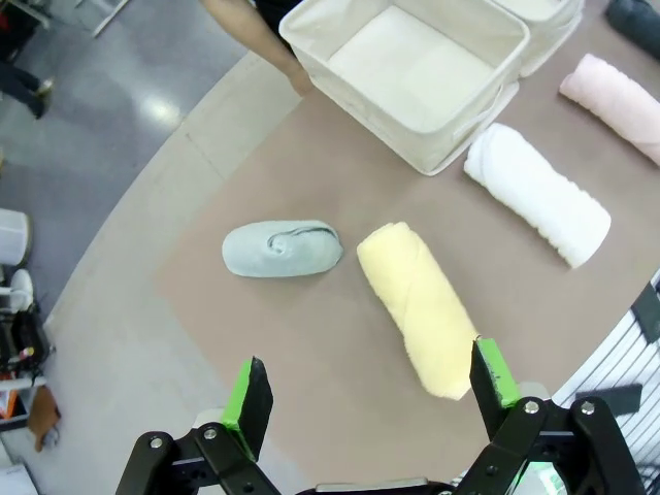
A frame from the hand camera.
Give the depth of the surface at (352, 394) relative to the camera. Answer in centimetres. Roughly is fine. I'd estimate 52 cm.
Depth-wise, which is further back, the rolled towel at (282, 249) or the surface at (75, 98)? The surface at (75, 98) is the more distant one.
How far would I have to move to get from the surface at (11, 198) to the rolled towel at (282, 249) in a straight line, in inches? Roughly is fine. It comes to 130 in.
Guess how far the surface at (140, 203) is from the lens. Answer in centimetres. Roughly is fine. Approximately 177 cm.
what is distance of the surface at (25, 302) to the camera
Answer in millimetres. The depth is 1995 mm.
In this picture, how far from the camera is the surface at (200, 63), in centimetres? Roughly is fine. Somewhere near 179 cm.
